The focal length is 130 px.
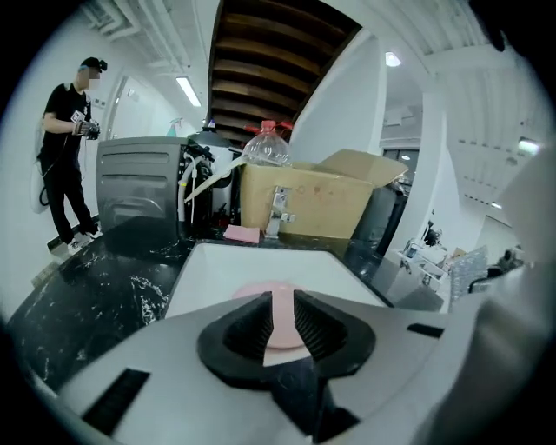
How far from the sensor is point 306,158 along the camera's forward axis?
1.516 meters

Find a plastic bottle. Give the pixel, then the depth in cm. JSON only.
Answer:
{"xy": [266, 147], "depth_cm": 51.4}

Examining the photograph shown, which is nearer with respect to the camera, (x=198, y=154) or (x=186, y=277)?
(x=186, y=277)

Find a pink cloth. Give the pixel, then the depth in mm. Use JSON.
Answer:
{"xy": [243, 232], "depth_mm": 422}

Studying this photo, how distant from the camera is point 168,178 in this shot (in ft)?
1.404

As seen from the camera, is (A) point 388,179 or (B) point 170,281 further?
(A) point 388,179

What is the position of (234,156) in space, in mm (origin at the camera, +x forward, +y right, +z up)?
(1263, -478, 729)

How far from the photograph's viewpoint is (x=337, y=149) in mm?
1000

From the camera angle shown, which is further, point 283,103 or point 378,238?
point 283,103

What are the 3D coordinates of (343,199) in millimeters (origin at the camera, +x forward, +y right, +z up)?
(503, 260, 103)

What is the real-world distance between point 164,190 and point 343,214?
0.776 m

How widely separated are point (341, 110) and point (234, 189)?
135.9cm

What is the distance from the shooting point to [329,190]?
0.472 metres

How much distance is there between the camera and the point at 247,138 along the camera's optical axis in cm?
199.4

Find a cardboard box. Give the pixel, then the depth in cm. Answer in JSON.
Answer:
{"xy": [304, 204], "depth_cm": 48.3}

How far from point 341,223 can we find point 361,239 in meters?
0.663

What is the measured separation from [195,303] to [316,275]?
0.281 m

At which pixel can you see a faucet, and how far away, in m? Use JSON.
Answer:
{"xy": [279, 210], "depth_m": 0.347}

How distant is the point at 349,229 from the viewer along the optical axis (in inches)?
23.92

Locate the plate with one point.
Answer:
[269,288]

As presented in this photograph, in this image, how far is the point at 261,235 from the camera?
0.443m

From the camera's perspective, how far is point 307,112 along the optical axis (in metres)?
1.528
